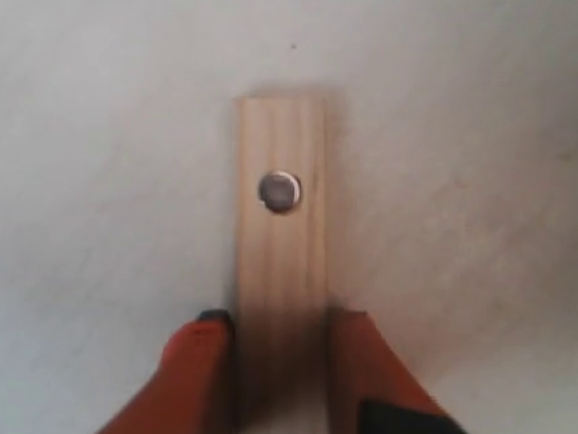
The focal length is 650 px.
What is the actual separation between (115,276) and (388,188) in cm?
5.6

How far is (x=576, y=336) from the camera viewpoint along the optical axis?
5.22 inches

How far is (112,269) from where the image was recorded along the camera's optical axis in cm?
12.6

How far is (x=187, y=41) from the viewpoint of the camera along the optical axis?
12.7cm

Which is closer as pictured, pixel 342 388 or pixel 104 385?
pixel 342 388

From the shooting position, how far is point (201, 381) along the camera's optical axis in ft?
0.30

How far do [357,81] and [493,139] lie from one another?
0.097ft

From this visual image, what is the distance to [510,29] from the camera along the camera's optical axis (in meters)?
0.13

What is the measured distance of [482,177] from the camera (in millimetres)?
131

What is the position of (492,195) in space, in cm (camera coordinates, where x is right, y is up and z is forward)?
(4.0, 0.4, 13.1)

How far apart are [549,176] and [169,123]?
76mm

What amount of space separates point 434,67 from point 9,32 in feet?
0.27

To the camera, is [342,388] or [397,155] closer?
[342,388]

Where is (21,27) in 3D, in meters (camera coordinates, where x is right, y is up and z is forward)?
(-0.052, 0.037, 0.125)

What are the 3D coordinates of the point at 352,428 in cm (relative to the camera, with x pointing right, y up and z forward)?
(0.8, -2.5, 8.0)

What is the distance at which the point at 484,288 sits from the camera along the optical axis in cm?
13.1

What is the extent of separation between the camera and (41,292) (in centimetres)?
12.6

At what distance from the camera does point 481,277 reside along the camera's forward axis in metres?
0.13

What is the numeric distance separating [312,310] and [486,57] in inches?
2.42

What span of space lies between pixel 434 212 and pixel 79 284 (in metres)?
0.07
